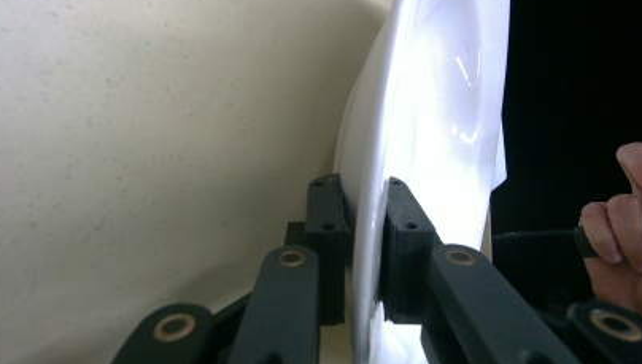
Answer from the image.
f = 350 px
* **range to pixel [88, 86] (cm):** 7.3
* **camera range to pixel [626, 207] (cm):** 22.2
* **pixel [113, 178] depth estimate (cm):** 7.8
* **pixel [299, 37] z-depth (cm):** 12.7
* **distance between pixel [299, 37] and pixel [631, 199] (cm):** 24.3
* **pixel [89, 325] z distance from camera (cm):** 7.3
